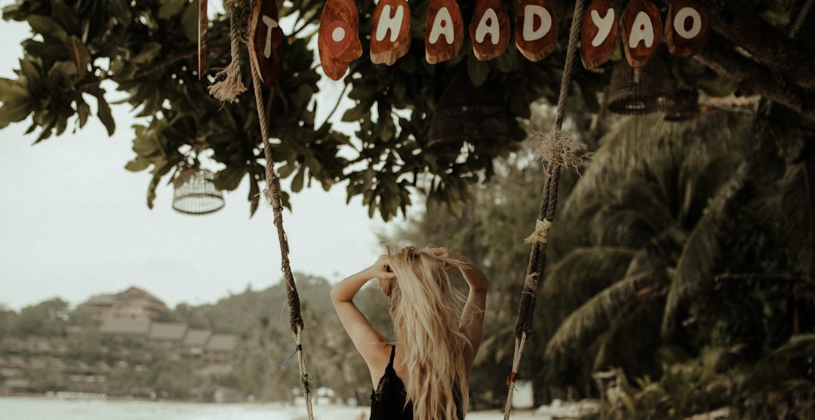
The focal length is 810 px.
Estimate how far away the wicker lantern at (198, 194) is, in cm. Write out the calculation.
Edges: (171, 202), (225, 202)
Real span: about 28.1 cm
Apparent span = 225 - 171 = 54 px
Distance = focal length * real span / apparent span = 810 * 28.1 / 54 = 421.5 cm
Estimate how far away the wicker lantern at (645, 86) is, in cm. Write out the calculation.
Edges: (609, 88), (675, 88)
Real span: about 27.7 cm
Apparent span = 675 - 609 = 66 px
Distance = focal length * real span / apparent span = 810 * 27.7 / 66 = 340.0 cm
